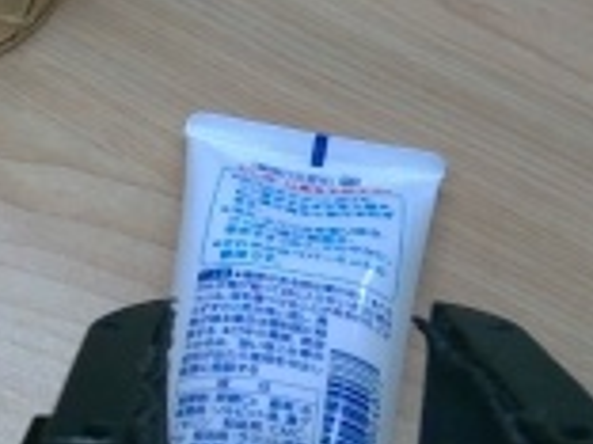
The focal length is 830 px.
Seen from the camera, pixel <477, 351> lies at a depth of 9.1 cm.
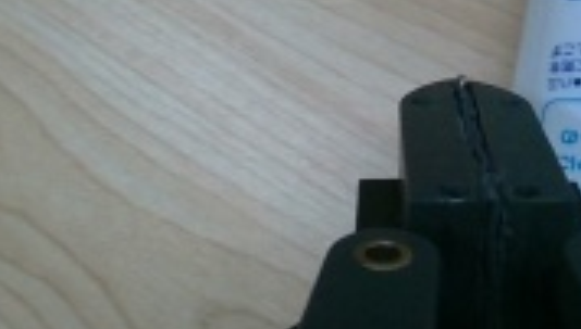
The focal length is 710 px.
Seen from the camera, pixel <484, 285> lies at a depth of 7.9 cm.
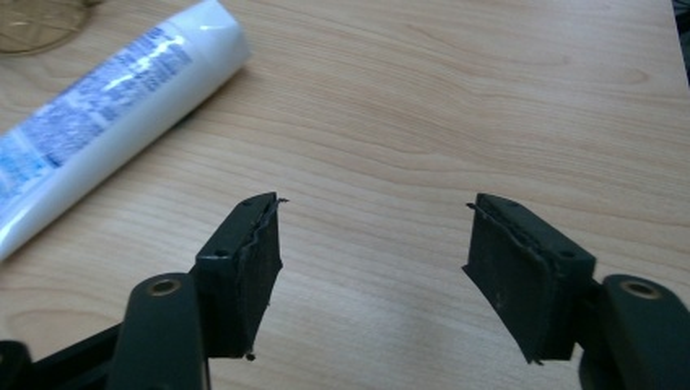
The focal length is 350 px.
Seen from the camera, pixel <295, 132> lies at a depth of 18.4 cm.
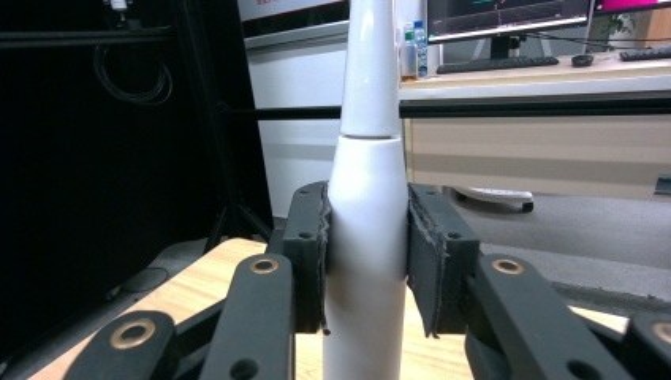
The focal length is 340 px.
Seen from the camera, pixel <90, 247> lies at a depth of 116.4 cm.
